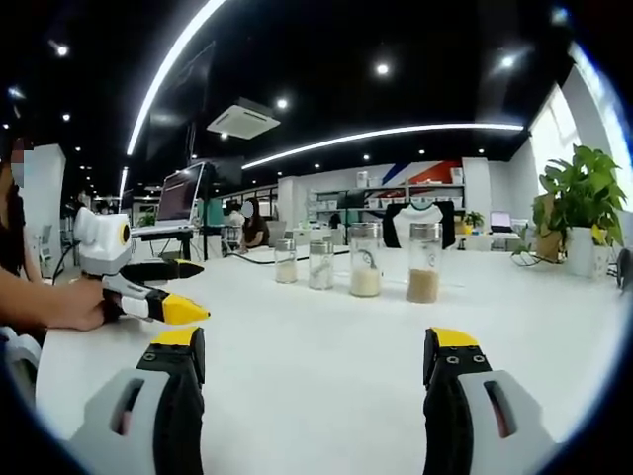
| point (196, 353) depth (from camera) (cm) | 7.9 |
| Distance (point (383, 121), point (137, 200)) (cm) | 703.5 |
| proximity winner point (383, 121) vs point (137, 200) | point (383, 121) |
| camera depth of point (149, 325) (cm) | 18.4 |
